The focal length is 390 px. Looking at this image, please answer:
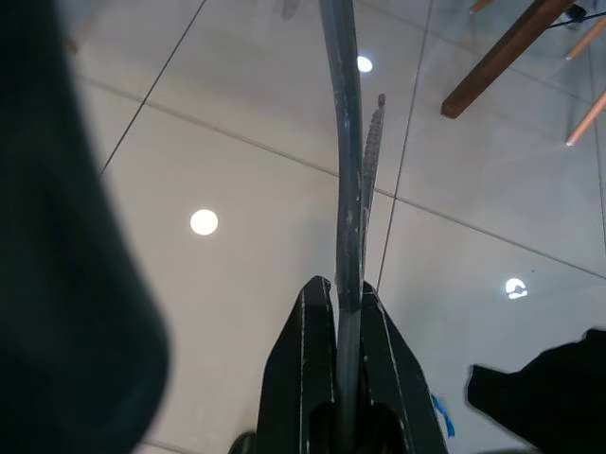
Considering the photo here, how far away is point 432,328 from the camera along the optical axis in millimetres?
828

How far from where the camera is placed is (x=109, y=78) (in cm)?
84.6

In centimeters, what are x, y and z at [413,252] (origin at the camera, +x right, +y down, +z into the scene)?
(24.9, 5.5, 87.7)

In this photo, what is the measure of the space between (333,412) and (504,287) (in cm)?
95.8

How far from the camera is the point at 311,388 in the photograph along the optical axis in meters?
0.068

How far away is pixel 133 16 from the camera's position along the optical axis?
0.915 meters

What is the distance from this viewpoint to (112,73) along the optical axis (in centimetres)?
85.2

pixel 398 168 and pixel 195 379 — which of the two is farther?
pixel 398 168

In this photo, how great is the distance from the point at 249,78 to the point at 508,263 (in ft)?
2.530

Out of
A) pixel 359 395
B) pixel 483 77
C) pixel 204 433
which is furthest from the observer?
pixel 483 77

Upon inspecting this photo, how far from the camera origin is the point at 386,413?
0.219 ft

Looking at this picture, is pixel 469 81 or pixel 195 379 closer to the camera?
pixel 195 379

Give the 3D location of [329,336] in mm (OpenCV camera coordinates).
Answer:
(5, 22, 79)

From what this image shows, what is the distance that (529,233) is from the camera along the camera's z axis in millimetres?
970

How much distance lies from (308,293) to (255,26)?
3.465 feet

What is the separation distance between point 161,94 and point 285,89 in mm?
289

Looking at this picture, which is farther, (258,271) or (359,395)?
(258,271)

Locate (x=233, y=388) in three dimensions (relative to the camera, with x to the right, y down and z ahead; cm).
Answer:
(-13.1, 29.8, 71.4)

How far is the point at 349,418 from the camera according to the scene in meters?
0.070

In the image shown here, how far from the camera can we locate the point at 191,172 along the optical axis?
0.824 m

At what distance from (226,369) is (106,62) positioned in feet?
2.342

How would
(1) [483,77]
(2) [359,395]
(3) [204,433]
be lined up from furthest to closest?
(1) [483,77] > (3) [204,433] > (2) [359,395]

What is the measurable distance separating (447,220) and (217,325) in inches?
22.92
